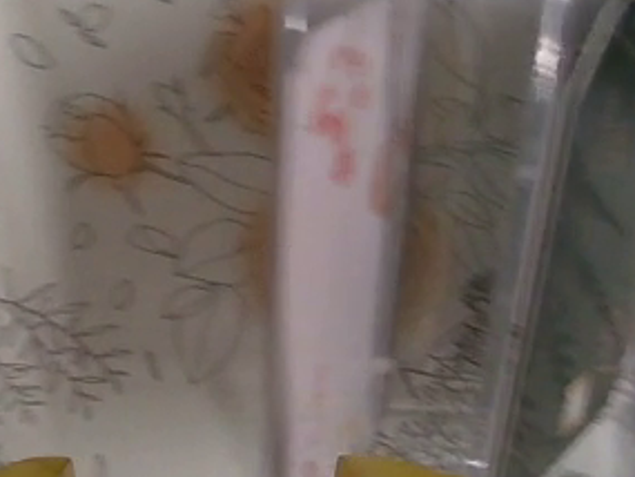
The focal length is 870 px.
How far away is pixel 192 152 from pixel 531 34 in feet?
0.219

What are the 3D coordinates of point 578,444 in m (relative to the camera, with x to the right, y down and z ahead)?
(0.057, 0.046, 0.208)

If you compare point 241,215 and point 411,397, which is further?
point 411,397

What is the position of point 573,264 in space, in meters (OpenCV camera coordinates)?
(0.051, 0.005, 0.186)

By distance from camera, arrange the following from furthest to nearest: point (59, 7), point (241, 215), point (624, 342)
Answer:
point (624, 342) → point (241, 215) → point (59, 7)

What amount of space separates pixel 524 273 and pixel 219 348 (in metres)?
0.066

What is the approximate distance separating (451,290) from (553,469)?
54mm

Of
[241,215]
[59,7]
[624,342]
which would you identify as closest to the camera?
[59,7]

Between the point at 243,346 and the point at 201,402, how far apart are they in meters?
0.018

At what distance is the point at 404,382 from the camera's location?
0.646ft

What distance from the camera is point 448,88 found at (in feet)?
0.547

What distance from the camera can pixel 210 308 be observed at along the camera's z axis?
185 millimetres

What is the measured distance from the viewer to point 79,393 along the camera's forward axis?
0.632 ft

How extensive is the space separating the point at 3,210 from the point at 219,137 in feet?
0.155

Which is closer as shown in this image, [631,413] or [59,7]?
[59,7]

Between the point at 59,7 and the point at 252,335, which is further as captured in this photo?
the point at 252,335

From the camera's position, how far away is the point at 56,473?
83mm

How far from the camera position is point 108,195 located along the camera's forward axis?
0.562 ft

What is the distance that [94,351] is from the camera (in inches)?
7.39

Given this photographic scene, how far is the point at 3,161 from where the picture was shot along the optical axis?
16.6 cm

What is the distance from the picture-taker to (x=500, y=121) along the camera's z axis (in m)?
0.171

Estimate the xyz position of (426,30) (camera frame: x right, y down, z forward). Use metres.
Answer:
(0.020, -0.038, 0.162)

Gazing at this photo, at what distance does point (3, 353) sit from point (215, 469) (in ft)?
0.184
